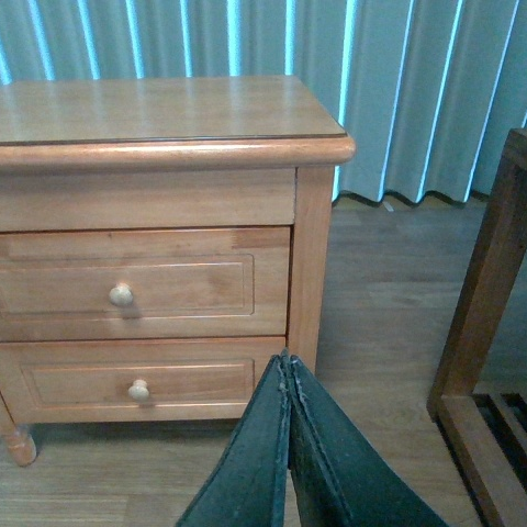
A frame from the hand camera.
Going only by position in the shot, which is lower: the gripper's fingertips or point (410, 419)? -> point (410, 419)
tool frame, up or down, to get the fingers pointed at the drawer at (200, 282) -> down
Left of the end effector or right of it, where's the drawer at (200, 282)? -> left
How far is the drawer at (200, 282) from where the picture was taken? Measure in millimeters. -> about 490 mm
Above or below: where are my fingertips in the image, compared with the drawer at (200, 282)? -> below
